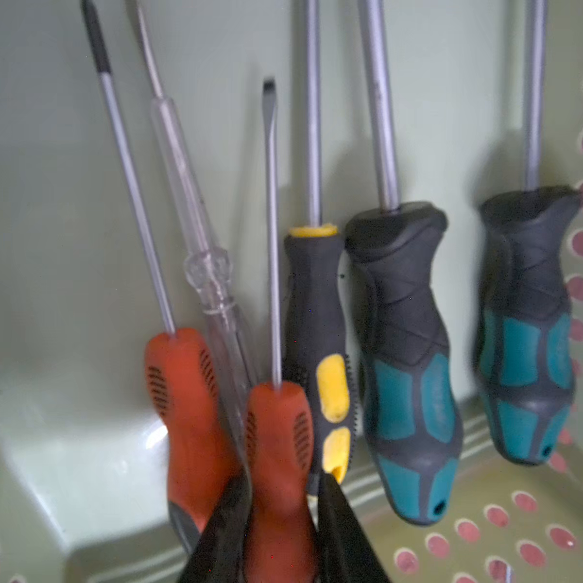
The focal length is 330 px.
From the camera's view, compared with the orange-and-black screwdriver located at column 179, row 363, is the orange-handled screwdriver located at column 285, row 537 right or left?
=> Right.
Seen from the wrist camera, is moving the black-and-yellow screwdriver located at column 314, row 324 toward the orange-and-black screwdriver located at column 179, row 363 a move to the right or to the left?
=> Left.
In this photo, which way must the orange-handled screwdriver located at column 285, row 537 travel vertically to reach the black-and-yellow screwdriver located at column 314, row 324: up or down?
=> Up.
